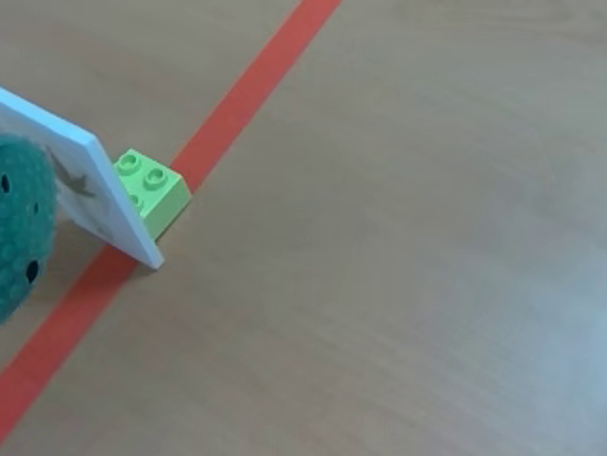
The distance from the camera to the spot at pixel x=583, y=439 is 29.4cm.
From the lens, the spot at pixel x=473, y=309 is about 32.5cm away.
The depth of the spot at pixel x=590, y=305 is 31.6cm.
